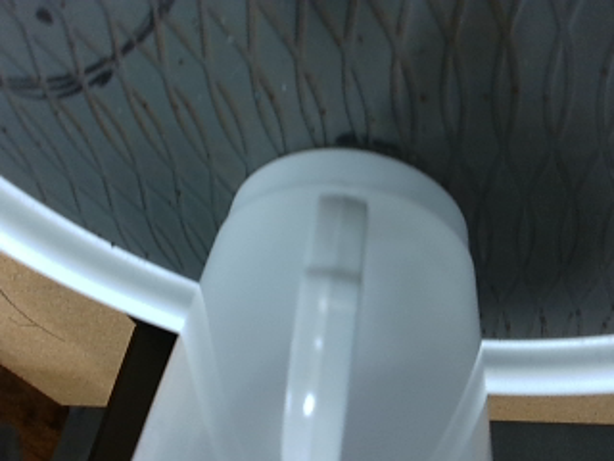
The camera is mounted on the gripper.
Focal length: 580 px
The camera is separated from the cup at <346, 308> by 0.074 metres.
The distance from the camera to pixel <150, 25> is 0.117 metres.
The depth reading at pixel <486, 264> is 0.158 metres.
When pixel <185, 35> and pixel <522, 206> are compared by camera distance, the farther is pixel <522, 206>.
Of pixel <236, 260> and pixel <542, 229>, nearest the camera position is pixel <236, 260>.
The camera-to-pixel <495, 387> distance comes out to 0.186 metres.
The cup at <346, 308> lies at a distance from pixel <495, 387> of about 0.130 metres.
